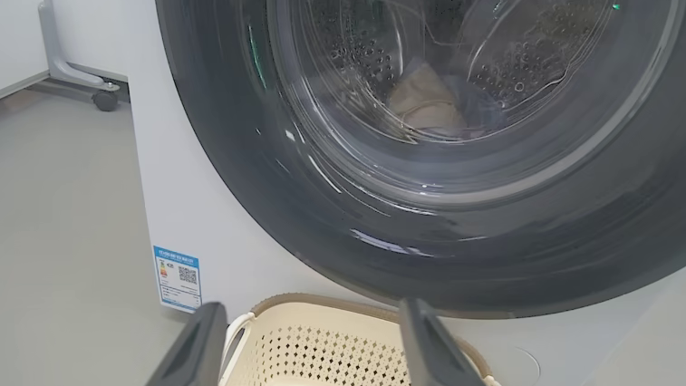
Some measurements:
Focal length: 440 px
> Give me the direct distance from the surface at (520, 159) to the surface at (455, 270).
11.3 centimetres.
> Farther one, the surface at (674, 57) or the surface at (67, 357)?
The surface at (67, 357).
> What's the range from the camera to the surface at (639, 359)?
83.3 centimetres.
> Camera distance of the surface at (474, 134)?
42.4 centimetres.
> How far back from the lens is the surface at (455, 270)?
42.2 centimetres.
> What's the depth to the surface at (319, 19)?
41.3 centimetres.
